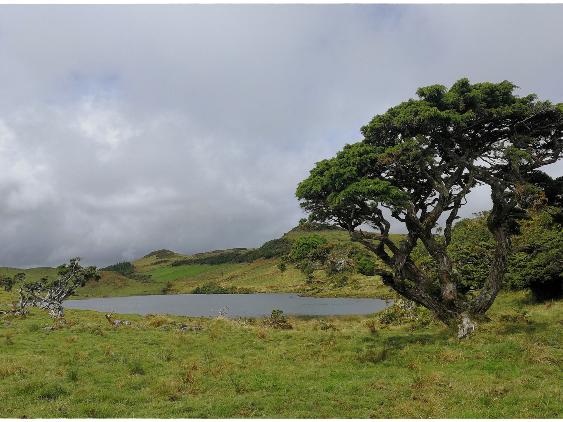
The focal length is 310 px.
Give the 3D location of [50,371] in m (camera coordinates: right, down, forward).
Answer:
(-8.75, 6.09, 11.68)

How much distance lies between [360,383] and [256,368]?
4.40 m

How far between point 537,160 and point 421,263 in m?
15.3

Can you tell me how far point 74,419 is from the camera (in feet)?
23.5

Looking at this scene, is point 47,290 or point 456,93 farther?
point 47,290

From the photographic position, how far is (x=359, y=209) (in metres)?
16.2

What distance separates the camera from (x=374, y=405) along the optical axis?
7937 mm

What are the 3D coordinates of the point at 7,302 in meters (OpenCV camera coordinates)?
(-43.42, 14.52, 48.80)

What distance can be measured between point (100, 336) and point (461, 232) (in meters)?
39.7

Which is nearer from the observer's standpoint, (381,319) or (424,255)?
(381,319)

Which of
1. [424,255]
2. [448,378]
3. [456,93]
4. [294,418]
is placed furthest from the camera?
[424,255]

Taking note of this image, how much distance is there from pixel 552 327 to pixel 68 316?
130ft

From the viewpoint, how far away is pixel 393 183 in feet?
54.4

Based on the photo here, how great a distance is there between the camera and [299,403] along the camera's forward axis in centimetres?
824

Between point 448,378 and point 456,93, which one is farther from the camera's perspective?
point 456,93

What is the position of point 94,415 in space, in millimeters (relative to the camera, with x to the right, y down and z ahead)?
(-4811, 5274, 7976)

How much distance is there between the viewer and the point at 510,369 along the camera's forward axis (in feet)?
31.8

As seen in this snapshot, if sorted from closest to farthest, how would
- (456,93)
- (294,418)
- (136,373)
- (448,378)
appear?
(294,418)
(448,378)
(136,373)
(456,93)

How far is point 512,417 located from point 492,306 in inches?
1071

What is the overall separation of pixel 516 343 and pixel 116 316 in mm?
36374

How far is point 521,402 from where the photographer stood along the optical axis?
286 inches

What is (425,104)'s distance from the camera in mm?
14420

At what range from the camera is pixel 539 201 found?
12147mm
